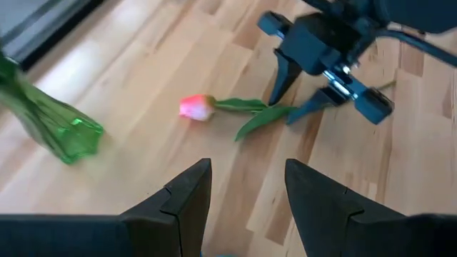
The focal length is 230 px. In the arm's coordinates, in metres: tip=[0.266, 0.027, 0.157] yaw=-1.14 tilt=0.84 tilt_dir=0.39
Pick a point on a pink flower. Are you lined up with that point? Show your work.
Pink flower: pixel (196, 104)
Spot straight below the gripper: (233, 218)
Offset right in the picture ≈ -0.046 m
Offset up in the picture ≈ 0.129 m
Picture right, in the arm's axes = (cos(yaw), sin(yaw)) = (cos(-1.14), sin(-1.14)) = (0.418, -0.909)
Picture up, in the arm's axes = (-sin(yaw), cos(yaw)) = (0.909, 0.418)
Move = offset right × picture right + offset up × picture up = -0.046 × (0.418, -0.909) + 0.129 × (0.909, 0.418) = (0.098, 0.096) m
Goal = tip + move = (0.266, 0.027) + (0.098, 0.096) = (0.364, 0.123) m
Distance to move = √(0.098² + 0.096²) = 0.137 m
Lined up (within 0.02 m)? 0.137 ≥ 0.02, so no
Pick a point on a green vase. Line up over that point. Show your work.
Green vase: pixel (61, 128)
Spot straight below the gripper: (233, 218)
Offset right in the picture ≈ -0.192 m
Offset up in the picture ≈ 0.089 m
Picture right, in the arm's axes = (cos(yaw), sin(yaw)) = (cos(-1.14), sin(-1.14)) = (0.418, -0.909)
Picture up, in the arm's axes = (-sin(yaw), cos(yaw)) = (0.909, 0.418)
Move = offset right × picture right + offset up × picture up = -0.192 × (0.418, -0.909) + 0.089 × (0.909, 0.418) = (0.001, 0.212) m
Goal = tip + move = (0.266, 0.027) + (0.001, 0.212) = (0.267, 0.239) m
Distance to move = √(0.001² + 0.212²) = 0.212 m
Lined up before the move (within 0.02 m)? 0.212 ≥ 0.02, so no
